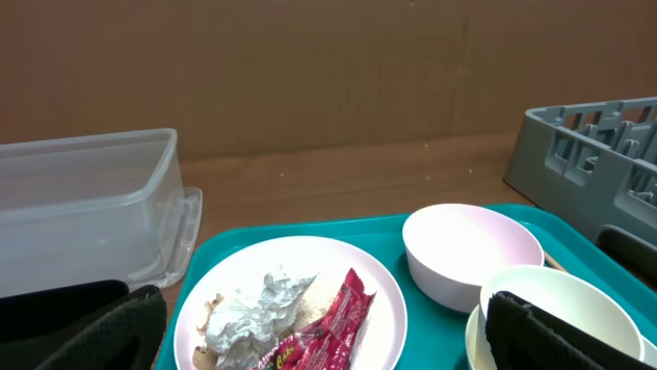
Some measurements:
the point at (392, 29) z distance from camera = 54.9 centimeters
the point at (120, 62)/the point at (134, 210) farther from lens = the point at (120, 62)
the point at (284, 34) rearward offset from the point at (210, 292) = 22.5 centimeters
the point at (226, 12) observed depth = 50.5 centimeters
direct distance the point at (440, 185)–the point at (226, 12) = 41.0 centimeters
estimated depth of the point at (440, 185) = 49.5 centimeters
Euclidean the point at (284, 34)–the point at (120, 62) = 25.7 centimeters
